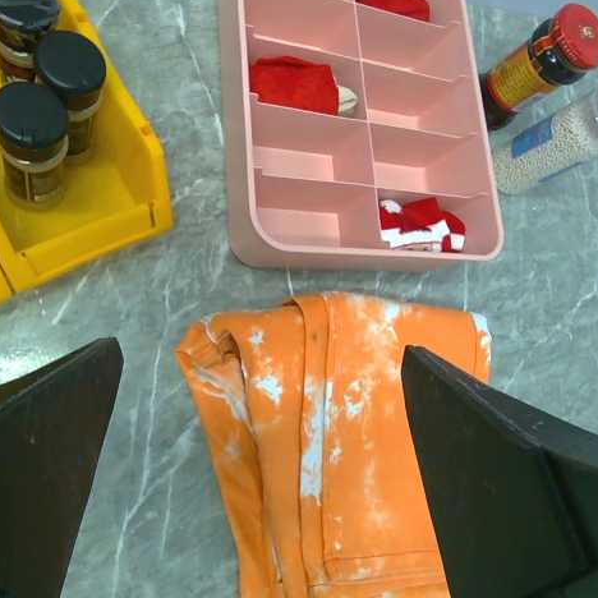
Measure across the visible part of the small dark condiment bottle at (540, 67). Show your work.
Physical size ≈ 5.4 cm
Edges: (525, 43), (554, 90)
Size in pixels = √((554 − 525)² + (90 − 43)²) = 55 px
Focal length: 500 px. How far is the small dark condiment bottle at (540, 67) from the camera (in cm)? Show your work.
Distance = focal length × physical size ÷ size in pixels = 500 × 5.4 ÷ 55 = 49.1 cm
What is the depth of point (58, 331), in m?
0.361
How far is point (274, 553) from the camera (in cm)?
36.3
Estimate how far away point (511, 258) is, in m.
0.555
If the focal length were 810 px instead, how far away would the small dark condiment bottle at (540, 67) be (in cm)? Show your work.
Distance = focal length × physical size ÷ size in pixels = 810 × 5.4 ÷ 55 = 79.5 cm
